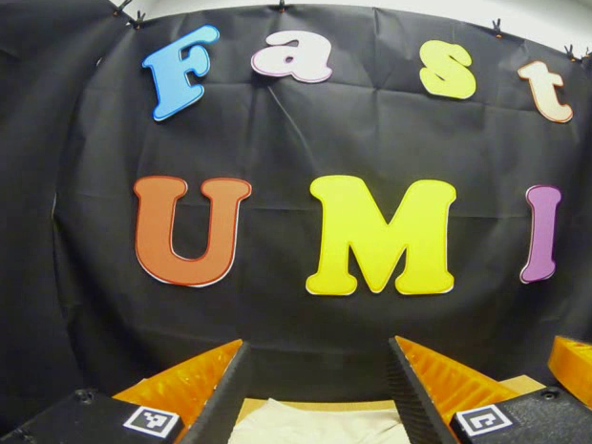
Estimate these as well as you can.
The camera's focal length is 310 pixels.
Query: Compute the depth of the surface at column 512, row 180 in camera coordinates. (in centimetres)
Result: 61.2 cm.
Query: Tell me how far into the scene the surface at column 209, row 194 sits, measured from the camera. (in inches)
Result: 26.7 in.
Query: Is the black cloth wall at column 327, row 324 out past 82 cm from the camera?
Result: No.
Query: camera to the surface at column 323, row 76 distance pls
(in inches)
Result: 27.5 in.
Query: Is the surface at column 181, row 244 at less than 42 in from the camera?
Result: Yes.
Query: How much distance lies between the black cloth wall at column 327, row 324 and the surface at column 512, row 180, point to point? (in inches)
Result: 23.4 in.
